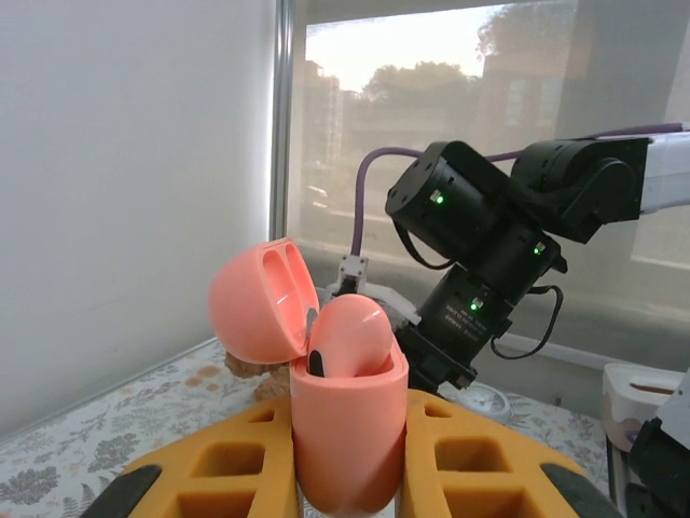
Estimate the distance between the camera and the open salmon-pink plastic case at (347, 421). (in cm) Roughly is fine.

7 centimeters

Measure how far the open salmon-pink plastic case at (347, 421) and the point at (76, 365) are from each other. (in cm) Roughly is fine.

78 centimeters

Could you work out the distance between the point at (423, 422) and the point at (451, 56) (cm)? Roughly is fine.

86 centimeters

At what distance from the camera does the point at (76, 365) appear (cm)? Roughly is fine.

69 centimeters

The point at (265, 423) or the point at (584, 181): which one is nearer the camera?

The point at (265, 423)

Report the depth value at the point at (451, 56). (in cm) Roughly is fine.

81 centimeters

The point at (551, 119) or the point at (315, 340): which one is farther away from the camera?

The point at (551, 119)

